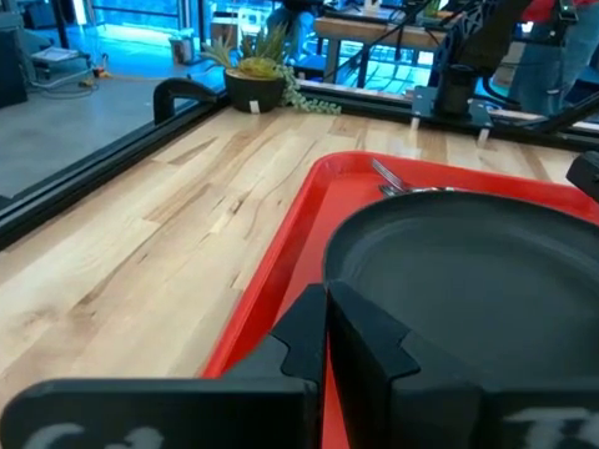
<question>Can you tell how far the point at (x=296, y=23) is from the camera in inches? No need to be exact.</question>
<answer>approximately 134 inches</answer>
<question>What depth does the camera see the point at (x=300, y=102) at in inches? No need to be exact.</question>
<answer>approximately 26 inches</answer>
<question>Figure out whether the point at (x=74, y=49) or the point at (x=176, y=276) is nearer the camera.</question>
<answer>the point at (x=176, y=276)</answer>
<question>Depth reading at the point at (x=305, y=161) in inches? No need to be exact.</question>
<answer>approximately 20 inches</answer>
<question>Which of these is closer to the viewer: the point at (x=357, y=346) or the point at (x=95, y=373)?</question>
<answer>the point at (x=357, y=346)</answer>
<question>Find the real distance, not the image one, between the point at (x=95, y=373) and the point at (x=176, y=276). Report lengths in inches. No need to be exact.</question>
<answer>approximately 4 inches</answer>
<question>How far do you reckon the point at (x=305, y=161) is from the point at (x=296, y=23) in inches? No need to be exact.</question>
<answer>approximately 131 inches</answer>
